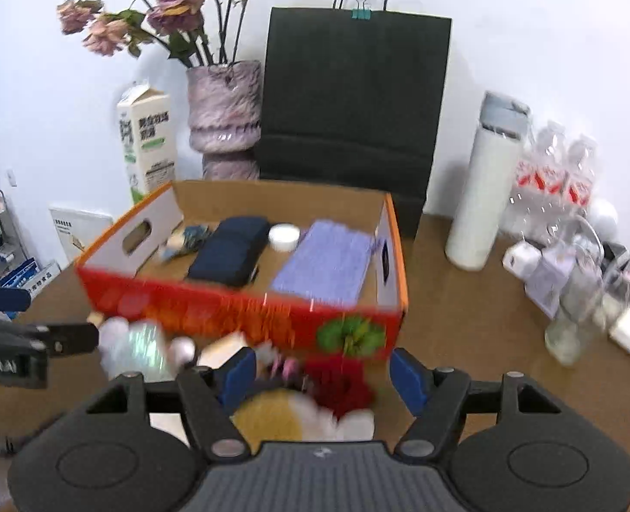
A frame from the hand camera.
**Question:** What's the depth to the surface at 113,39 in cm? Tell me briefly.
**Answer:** 30.7 cm or so.

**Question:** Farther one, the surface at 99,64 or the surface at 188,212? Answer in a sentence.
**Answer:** My answer is the surface at 99,64.

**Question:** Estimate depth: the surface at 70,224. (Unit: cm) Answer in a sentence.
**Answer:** The depth is 90.2 cm.

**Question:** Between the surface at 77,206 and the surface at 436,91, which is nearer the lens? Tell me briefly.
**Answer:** The surface at 436,91.

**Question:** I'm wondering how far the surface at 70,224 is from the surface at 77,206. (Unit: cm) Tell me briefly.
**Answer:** About 11.1 cm.

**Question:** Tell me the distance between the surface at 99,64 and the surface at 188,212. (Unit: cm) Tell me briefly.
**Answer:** Best guess: 54.5 cm.

